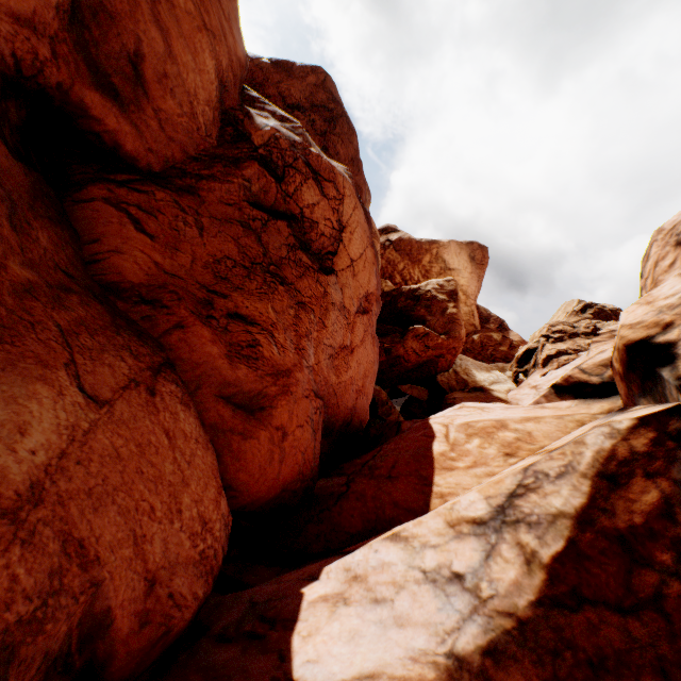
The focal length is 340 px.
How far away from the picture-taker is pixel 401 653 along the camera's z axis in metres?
4.70

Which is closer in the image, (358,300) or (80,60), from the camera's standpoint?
(80,60)

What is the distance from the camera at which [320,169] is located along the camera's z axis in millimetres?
15844

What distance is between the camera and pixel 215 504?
6.49 metres

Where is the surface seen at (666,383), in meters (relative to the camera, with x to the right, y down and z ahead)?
(6.06, 0.80, 6.32)

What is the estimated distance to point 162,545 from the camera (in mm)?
5195

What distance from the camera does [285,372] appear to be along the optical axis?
9328mm

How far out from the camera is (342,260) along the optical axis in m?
16.3

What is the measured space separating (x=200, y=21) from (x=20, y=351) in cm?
1370

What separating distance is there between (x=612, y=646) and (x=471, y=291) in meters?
50.2

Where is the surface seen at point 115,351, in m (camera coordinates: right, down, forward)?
(-4.07, 0.20, 6.16)

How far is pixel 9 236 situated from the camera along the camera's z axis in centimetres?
567

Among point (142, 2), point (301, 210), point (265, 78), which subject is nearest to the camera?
point (142, 2)

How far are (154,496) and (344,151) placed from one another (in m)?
34.1

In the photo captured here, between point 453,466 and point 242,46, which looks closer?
point 453,466

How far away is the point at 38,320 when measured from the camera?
5188 millimetres

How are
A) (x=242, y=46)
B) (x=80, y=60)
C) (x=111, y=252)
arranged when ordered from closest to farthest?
(x=111, y=252) → (x=80, y=60) → (x=242, y=46)

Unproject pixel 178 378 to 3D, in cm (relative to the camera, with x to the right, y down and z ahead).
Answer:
(-342, 80, 717)

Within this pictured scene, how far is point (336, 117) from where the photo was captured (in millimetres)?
33688

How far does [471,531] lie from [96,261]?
9365mm

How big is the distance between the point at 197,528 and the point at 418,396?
34487 mm

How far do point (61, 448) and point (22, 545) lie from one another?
3.84ft

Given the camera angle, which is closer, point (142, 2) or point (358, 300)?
point (142, 2)
